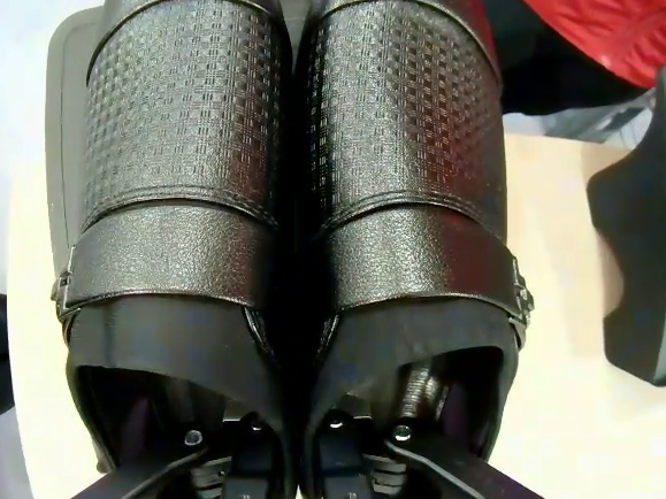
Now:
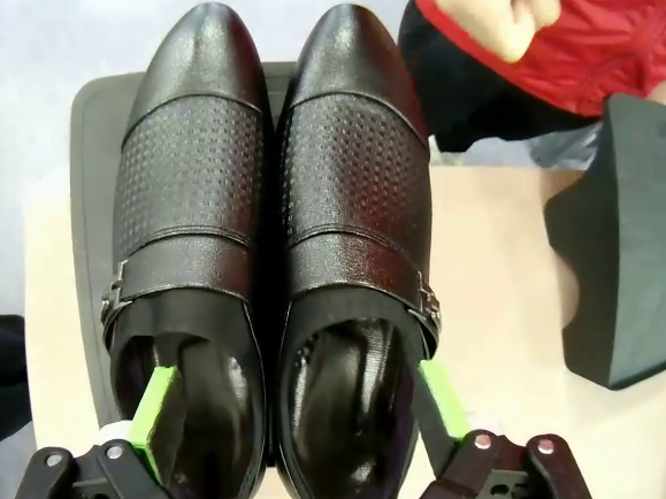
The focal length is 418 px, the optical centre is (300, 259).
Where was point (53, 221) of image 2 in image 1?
[35, 188]
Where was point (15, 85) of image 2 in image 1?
[12, 57]
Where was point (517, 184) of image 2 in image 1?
[558, 157]
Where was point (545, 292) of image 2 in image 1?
[587, 278]
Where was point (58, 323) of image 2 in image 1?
[39, 306]
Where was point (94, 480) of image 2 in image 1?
out of view
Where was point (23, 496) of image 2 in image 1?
on the gripper
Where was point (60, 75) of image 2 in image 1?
hidden
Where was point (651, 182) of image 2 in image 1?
out of view
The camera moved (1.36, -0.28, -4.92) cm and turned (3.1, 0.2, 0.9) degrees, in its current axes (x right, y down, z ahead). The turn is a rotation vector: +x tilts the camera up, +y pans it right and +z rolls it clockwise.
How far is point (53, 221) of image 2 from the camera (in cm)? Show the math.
In image 1: (35, 188)
Lens distortion: too large to triangulate
Estimated depth: about 32.5 cm
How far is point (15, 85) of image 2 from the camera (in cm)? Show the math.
In image 1: (12, 57)
Lens distortion: too large to triangulate
Estimated depth: about 123.5 cm
